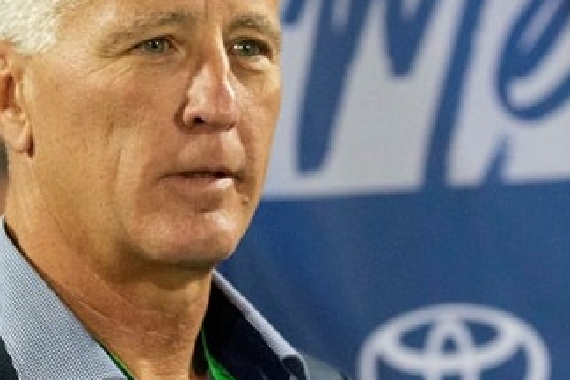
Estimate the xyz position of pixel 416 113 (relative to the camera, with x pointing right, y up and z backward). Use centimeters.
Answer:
(17, 10, -448)

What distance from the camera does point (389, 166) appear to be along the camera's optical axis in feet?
14.7

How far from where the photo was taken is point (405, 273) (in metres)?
4.46

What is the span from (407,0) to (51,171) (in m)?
1.71

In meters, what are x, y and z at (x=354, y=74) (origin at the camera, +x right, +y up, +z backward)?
(0.09, 0.15, -4.49)

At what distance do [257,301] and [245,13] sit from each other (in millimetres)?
1670

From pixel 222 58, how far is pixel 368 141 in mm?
1729

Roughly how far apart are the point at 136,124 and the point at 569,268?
1.78 m

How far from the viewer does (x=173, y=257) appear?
2.76 m

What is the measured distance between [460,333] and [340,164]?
27cm

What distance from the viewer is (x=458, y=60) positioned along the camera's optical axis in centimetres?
449

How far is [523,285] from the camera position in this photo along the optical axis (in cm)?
444

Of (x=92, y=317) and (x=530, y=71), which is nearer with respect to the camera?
(x=92, y=317)

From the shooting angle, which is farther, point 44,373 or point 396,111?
point 396,111

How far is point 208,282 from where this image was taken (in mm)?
2979

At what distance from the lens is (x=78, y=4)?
2.74m

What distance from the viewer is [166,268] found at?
2.81 m

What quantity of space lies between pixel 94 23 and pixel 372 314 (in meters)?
1.77

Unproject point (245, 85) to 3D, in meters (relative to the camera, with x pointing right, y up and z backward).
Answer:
(-0.03, 0.08, -2.81)

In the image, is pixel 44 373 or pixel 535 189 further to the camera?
pixel 535 189

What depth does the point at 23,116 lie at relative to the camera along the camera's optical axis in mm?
2871
